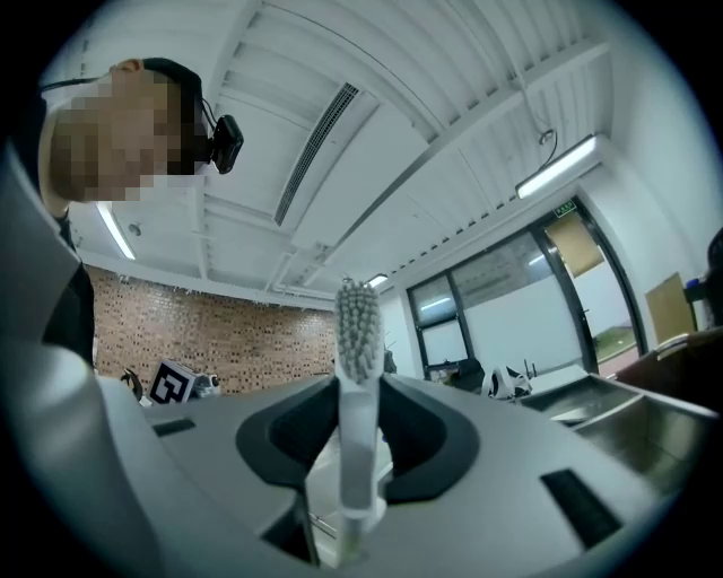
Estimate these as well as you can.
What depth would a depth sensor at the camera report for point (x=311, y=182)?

It's about 1.33 m away.

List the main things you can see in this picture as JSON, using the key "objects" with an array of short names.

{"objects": ["toothbrush", "gripper jaws", "person", "head-mounted camera", "ceiling", "ceiling lights", "air vent", "brick wall", "windows", "door", "black and white marker", "metal sink or tray"]}

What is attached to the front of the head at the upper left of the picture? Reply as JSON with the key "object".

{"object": "small black camera"}

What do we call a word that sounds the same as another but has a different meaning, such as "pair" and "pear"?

Such a word is called a homophone.

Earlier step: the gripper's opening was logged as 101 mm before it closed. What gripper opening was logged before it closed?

101 mm

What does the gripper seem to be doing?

It seems to be holding a toothbrush upright between its jaws.

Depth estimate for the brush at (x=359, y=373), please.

About 0.09 m.

